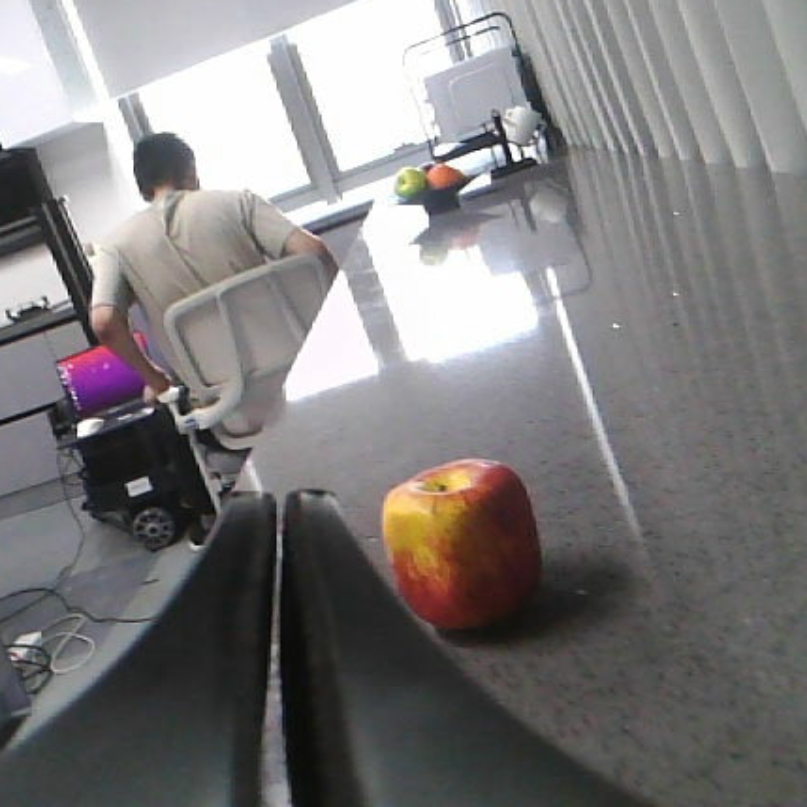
Looking at the apple near 459,529, how wide is it?
Answer: Side to side, the width of the apple near 459,529 is about 67mm.
At what distance from the camera does the apple near 459,529 appear?
Answer: The camera is separated from the apple near 459,529 by 395mm.
